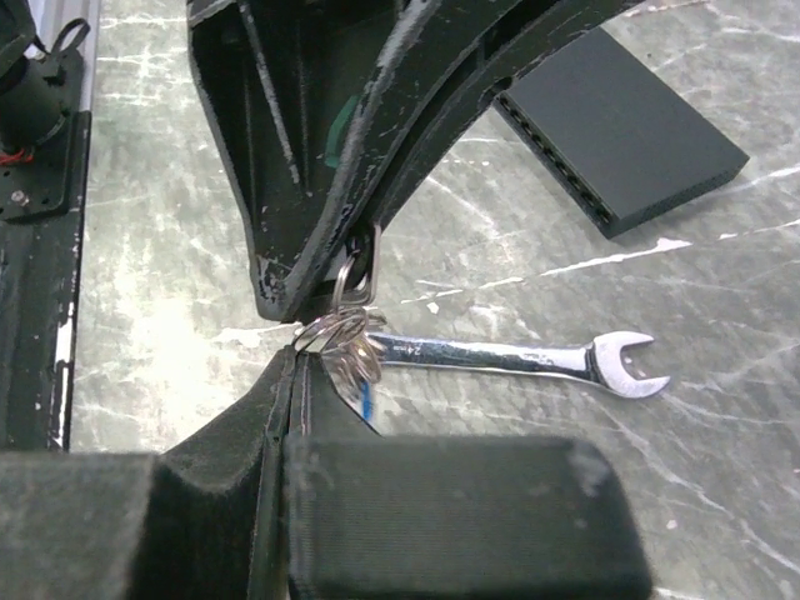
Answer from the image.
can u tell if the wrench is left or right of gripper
The wrench? right.

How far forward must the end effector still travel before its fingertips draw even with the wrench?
Roughly 0.097 meters.

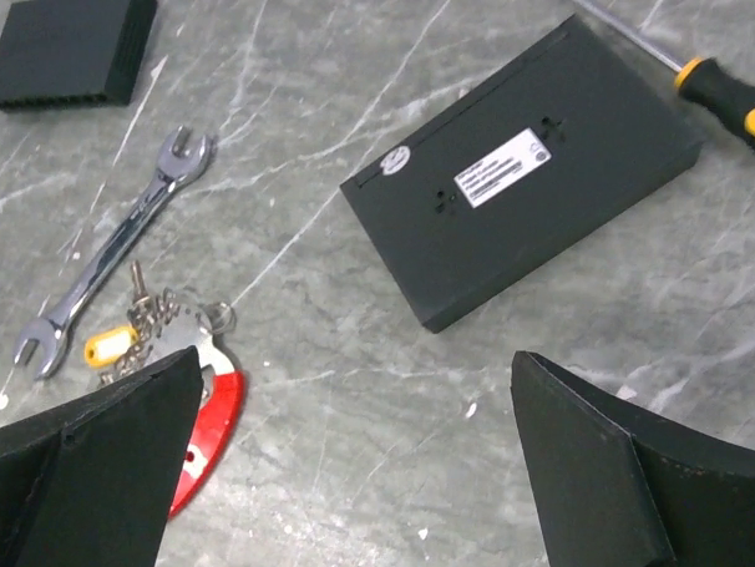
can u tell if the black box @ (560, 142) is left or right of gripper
The black box @ (560, 142)? right.

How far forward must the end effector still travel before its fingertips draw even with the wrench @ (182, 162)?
Roughly 0.243 meters.

